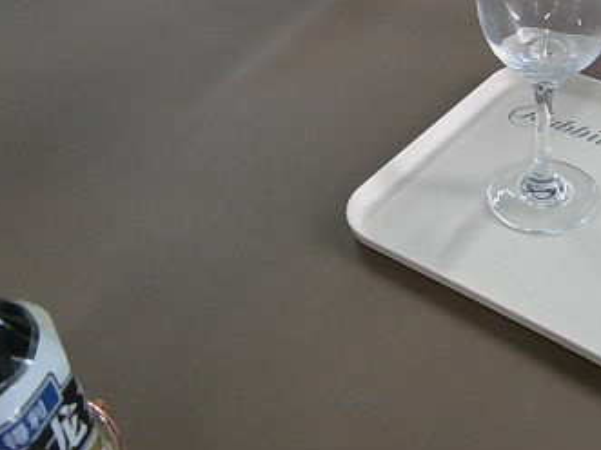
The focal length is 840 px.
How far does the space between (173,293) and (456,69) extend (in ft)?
0.93

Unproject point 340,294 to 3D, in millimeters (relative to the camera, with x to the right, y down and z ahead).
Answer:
(23, 40, 490)

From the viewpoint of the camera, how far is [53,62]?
74.6 centimetres

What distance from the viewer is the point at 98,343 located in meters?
0.49

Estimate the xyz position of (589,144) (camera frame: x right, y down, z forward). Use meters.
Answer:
(0.195, -0.054, 0.549)

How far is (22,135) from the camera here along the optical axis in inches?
26.28

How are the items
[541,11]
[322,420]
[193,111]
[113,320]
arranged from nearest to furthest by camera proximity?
[541,11]
[322,420]
[113,320]
[193,111]

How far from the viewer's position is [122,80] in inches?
27.75

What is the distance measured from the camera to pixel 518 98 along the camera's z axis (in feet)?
1.97

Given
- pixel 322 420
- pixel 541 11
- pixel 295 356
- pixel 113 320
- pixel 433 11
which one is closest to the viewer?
pixel 541 11

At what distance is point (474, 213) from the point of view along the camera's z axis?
20.46 inches

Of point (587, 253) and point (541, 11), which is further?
point (587, 253)

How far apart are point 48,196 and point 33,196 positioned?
0.01 m

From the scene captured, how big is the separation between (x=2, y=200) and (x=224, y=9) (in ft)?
0.91

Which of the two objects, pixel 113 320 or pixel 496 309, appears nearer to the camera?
pixel 496 309

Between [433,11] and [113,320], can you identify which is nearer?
[113,320]

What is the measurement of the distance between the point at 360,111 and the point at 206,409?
0.868 feet

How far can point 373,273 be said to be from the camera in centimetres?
49.8

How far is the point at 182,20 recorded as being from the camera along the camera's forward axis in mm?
769

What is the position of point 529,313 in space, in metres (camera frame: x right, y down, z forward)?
(0.125, 0.048, 0.454)

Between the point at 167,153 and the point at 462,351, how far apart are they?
0.915ft

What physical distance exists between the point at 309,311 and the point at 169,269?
99mm

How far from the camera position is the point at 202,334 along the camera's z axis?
487 millimetres
